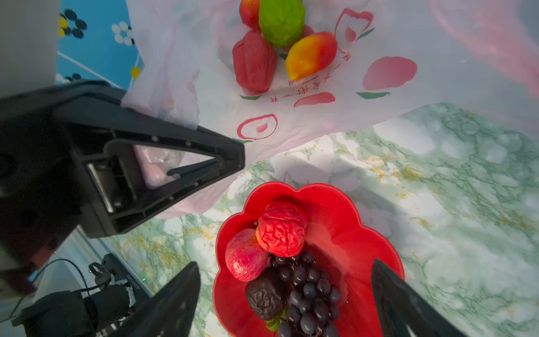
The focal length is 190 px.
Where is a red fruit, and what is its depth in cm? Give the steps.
Pixel: (254, 62)
Opposite edges: (233, 64), (276, 58)
Size in the image = sqrt((276 - 233)^2 + (64 - 58)^2) = 43 px
True size: about 7.3 cm
Depth = focal length * true size / size in the image = 190 * 7.3 / 43 = 32.3 cm
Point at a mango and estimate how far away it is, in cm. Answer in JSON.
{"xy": [310, 55], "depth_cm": 27.2}
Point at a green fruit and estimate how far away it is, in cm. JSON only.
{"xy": [281, 22], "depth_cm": 27.6}
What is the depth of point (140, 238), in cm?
40.4
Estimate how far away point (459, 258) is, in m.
0.227
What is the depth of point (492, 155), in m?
0.225
